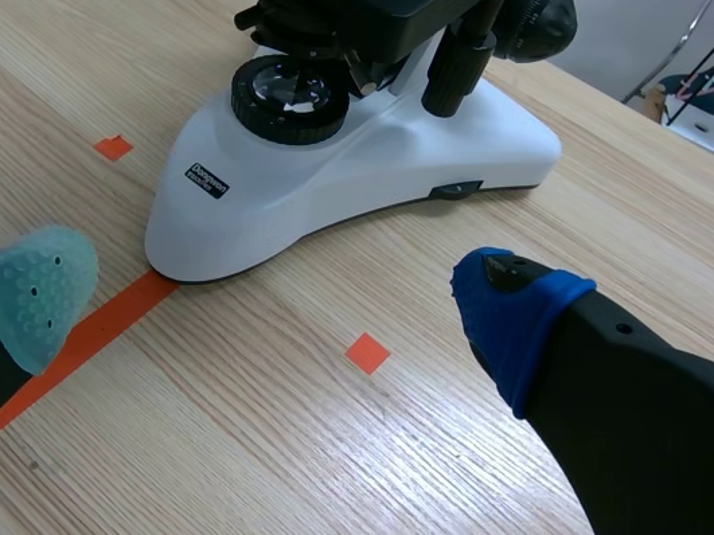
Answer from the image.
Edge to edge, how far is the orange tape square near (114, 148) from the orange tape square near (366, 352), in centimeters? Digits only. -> 19.6
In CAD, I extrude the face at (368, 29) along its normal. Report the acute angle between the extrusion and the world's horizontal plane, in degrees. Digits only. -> 2
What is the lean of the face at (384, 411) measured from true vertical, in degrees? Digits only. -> 90
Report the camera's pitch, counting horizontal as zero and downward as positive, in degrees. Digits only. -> 52
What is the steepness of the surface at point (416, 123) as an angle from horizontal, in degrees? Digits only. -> 29
